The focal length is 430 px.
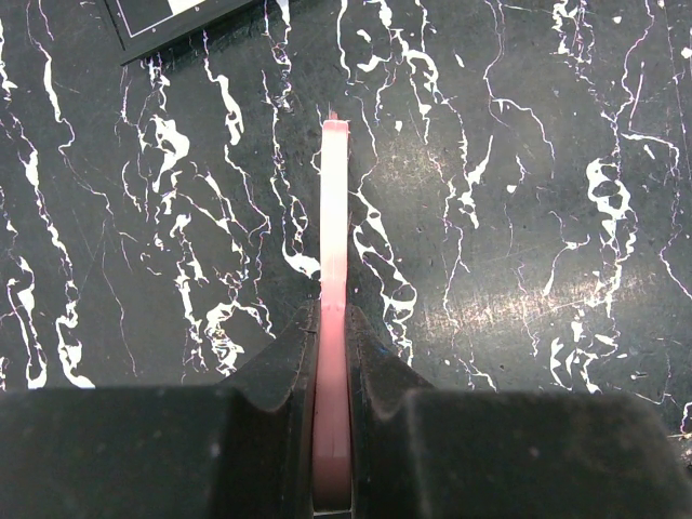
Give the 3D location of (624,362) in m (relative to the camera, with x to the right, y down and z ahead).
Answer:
(0.203, 0.071, 0.296)

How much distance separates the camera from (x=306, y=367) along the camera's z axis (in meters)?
0.09

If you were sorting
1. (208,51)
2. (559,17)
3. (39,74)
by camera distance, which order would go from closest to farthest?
(559,17), (208,51), (39,74)

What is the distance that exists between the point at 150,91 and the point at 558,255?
32.7 centimetres

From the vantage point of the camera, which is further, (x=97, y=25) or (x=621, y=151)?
(x=97, y=25)

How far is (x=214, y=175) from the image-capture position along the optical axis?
32.4 cm

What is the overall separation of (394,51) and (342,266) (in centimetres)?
22.2

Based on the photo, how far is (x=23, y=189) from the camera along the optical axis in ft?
1.14

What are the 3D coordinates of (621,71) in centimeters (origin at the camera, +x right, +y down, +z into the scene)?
(18.8, -12.7, 27.8)

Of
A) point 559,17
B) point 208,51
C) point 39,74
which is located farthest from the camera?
point 39,74

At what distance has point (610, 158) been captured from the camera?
11.18 inches

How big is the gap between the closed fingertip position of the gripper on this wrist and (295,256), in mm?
177

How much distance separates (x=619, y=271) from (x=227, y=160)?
0.961ft

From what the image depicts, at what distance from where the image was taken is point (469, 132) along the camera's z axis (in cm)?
29.5

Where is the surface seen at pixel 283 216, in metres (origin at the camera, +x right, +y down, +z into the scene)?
(-0.041, -0.035, 0.320)

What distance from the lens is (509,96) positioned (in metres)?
0.29

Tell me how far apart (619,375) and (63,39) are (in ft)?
1.61

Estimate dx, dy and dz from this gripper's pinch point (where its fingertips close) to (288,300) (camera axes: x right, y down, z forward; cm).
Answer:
(-3.6, 1.0, 17.7)

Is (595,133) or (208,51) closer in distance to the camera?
(595,133)

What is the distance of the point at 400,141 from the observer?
30.3 centimetres

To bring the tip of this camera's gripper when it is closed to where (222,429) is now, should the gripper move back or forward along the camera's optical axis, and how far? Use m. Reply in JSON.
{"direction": "back", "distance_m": 0.110}

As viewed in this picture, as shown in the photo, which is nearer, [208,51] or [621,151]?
[621,151]

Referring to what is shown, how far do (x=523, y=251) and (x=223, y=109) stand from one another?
244 millimetres

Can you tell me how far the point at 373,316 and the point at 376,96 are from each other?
0.16 meters

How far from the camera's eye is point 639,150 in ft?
0.92

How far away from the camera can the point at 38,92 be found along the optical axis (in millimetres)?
338

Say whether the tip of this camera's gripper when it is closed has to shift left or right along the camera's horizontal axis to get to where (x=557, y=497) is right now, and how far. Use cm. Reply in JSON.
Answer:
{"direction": "right", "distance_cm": 1.7}
